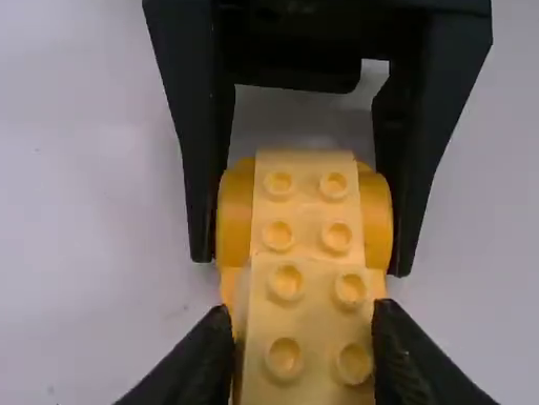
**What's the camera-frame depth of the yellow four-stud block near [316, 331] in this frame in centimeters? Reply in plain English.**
The yellow four-stud block near [316, 331] appears at a camera distance of 8.7 centimeters.

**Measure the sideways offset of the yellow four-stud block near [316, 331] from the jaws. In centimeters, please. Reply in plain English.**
The off-center distance of the yellow four-stud block near [316, 331] from the gripper centerline is 0.3 centimeters right.

